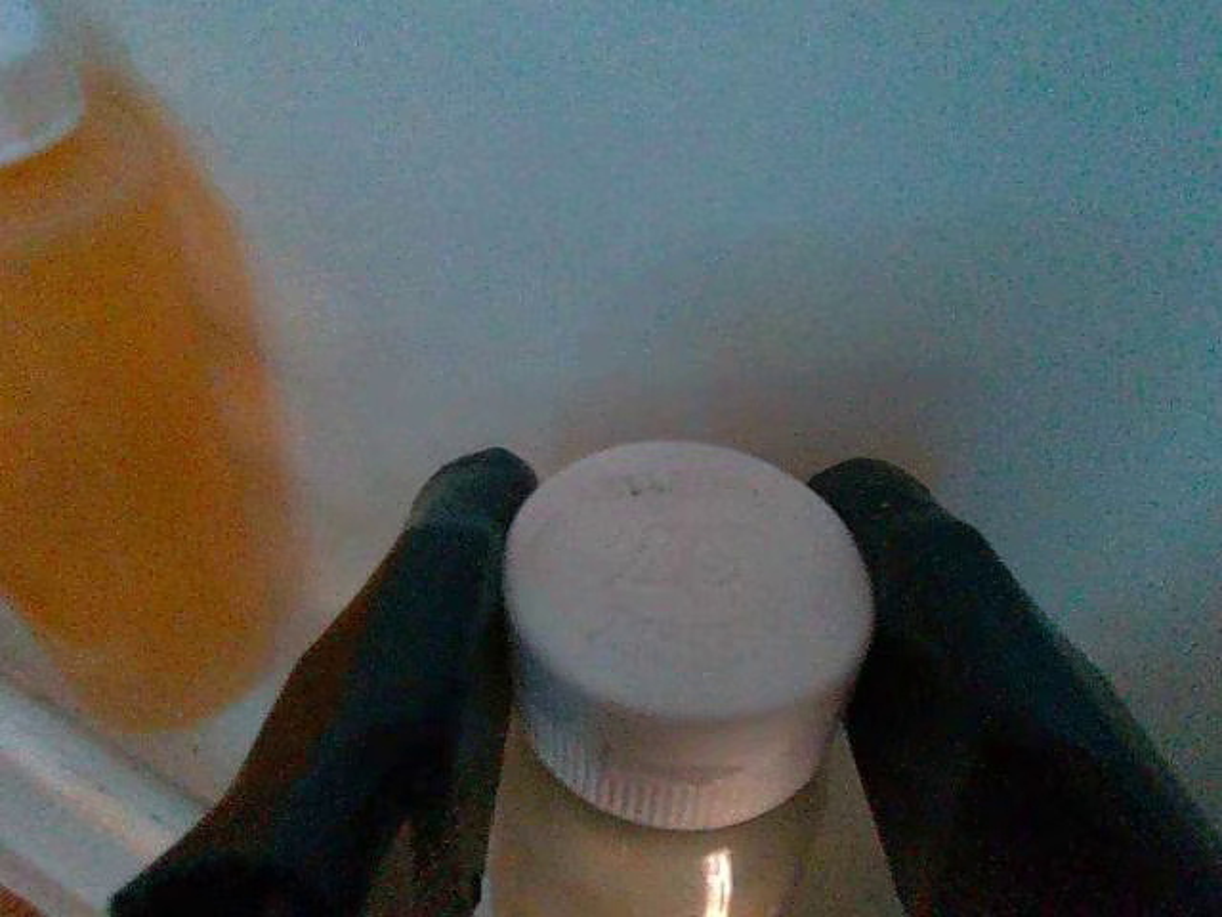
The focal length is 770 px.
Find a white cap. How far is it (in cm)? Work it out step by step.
Location: (676, 575)
Opposite edges: (688, 442), (688, 830)
Size in pixels = 830 - 442 = 388 px
True size: about 4.0 cm
Distance = focal length * true size / size in pixels = 770 * 4.0 / 388 = 7.9 cm
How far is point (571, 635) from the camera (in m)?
0.068
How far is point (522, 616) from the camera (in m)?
0.070
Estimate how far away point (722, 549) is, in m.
0.075
